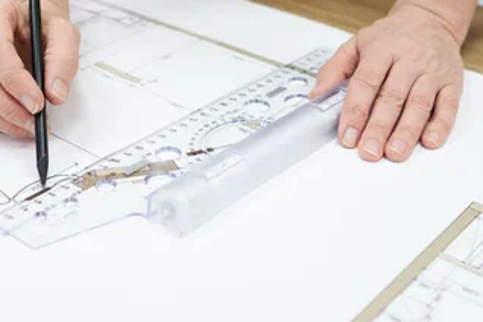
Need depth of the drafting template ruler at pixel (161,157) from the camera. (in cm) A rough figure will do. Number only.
87
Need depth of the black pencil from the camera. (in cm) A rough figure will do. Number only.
89
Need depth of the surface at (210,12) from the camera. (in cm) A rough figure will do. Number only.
110
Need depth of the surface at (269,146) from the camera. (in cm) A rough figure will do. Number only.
86
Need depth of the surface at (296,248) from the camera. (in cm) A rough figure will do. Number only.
79
